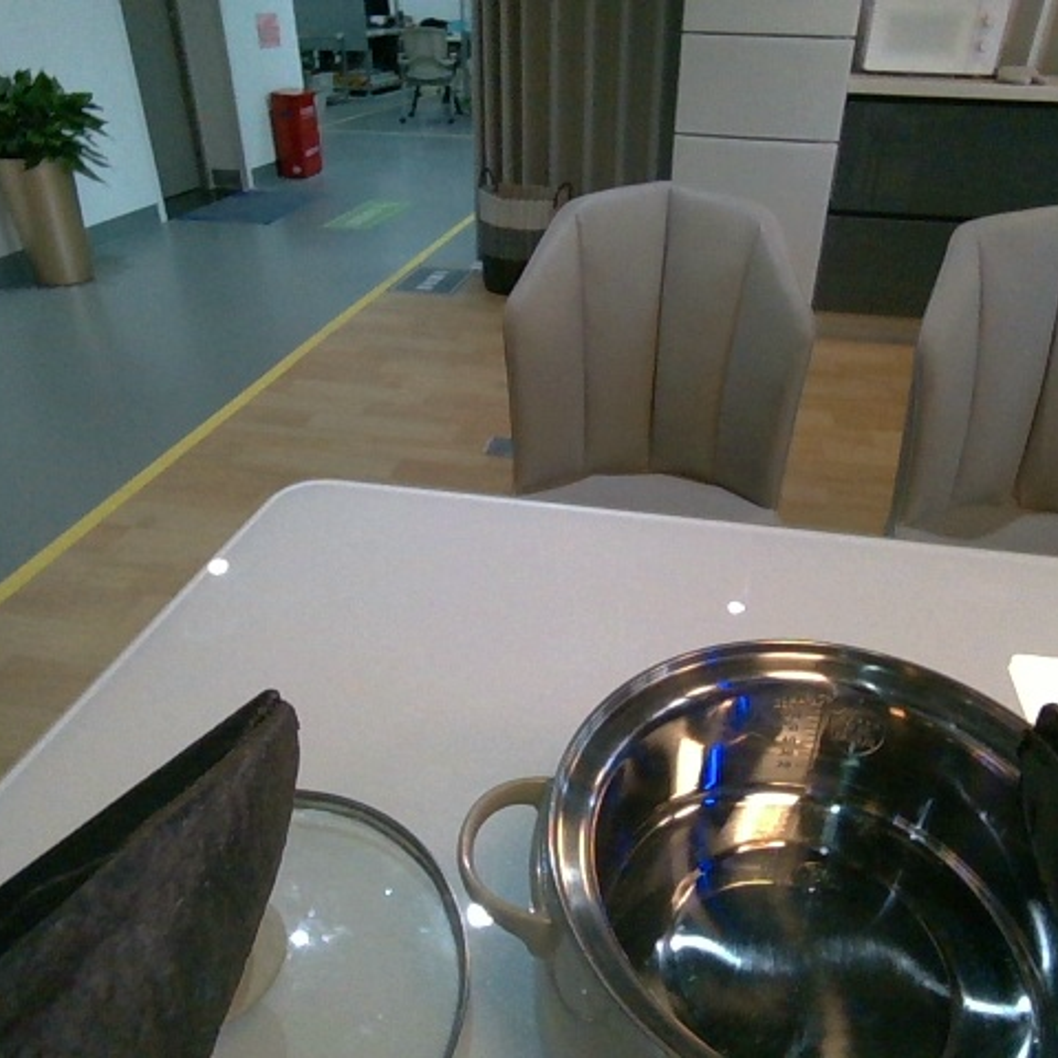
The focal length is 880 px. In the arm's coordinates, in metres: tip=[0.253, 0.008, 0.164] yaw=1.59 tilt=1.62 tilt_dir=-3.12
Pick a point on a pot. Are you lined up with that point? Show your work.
Pot: at (818, 862)
Where the gripper would land, going straight down: below the image
Error right in the image ≈ 0.120 m
Error up in the image ≈ 0.233 m
Image right, in the arm's axes = (cos(yaw), sin(yaw)) = (cos(1.59), sin(1.59)) = (-0.019, 1.000)
Image up, in the arm's axes = (-sin(yaw), cos(yaw)) = (-1.000, -0.019)
Move = error right · image right + error up · image up = 0.120 · (-0.019, 1.000) + 0.233 · (-1.000, -0.019) = (-0.235, 0.116) m
Target = tip + move = (0.253, 0.008) + (-0.235, 0.116) = (0.018, 0.124) m
Length of the move = √((-0.235)² + 0.116²) = 0.262 m
Lined up (within 0.02 m)? 0.262 ≥ 0.02, so no
